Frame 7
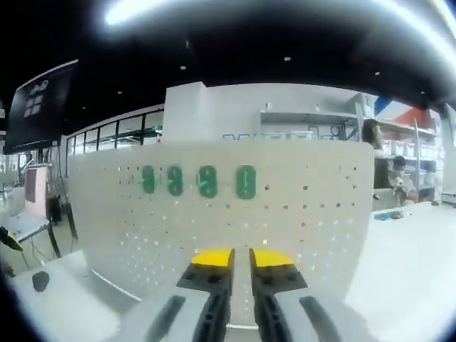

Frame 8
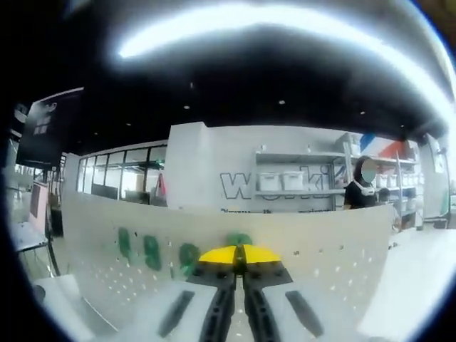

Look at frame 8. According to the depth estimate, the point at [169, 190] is 100 inches from the camera.
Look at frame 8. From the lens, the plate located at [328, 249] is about 5 inches away.
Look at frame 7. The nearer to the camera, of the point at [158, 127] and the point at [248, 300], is the point at [248, 300].
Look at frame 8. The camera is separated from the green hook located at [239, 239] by 5 inches.
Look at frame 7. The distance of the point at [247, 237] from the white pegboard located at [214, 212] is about 2 inches.
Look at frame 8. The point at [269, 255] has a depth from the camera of 3 inches.
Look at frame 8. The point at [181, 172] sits 102 inches from the camera.
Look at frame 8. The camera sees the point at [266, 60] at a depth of 57 inches.
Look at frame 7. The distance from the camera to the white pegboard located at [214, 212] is 9 inches.
